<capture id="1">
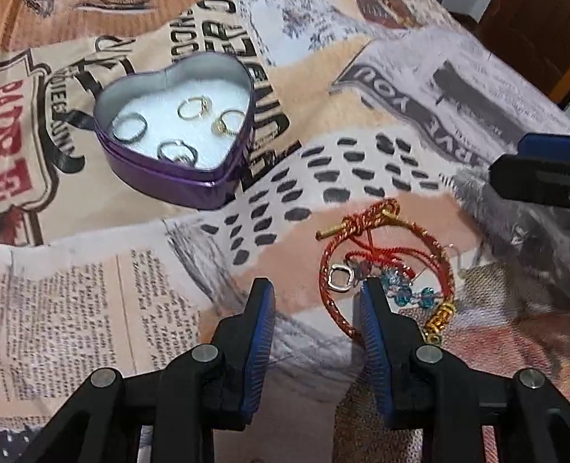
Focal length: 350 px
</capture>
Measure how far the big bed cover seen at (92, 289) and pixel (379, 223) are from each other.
approx 5.6 inches
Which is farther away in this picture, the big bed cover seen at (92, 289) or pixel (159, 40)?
pixel (159, 40)
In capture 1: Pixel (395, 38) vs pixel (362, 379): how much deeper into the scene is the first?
The gap is 6.6 inches.
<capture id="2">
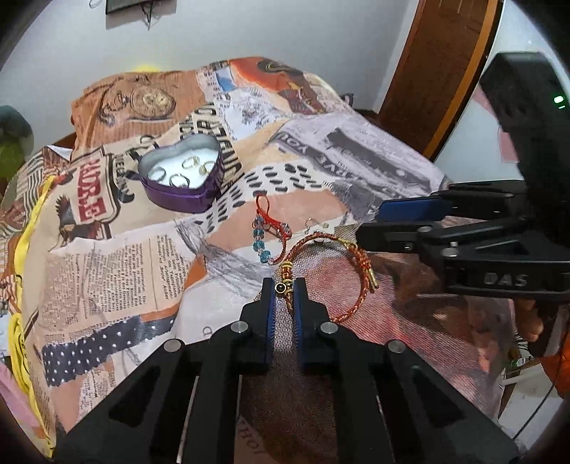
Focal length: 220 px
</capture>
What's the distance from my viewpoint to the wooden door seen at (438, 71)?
42.3 inches from the camera.
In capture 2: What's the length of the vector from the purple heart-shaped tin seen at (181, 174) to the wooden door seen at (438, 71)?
Roughly 78.7 inches in a straight line.
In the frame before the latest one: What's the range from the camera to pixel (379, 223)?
Pixel (379, 223) sits about 5.8 inches away.
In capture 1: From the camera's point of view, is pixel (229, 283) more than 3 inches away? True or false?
True.
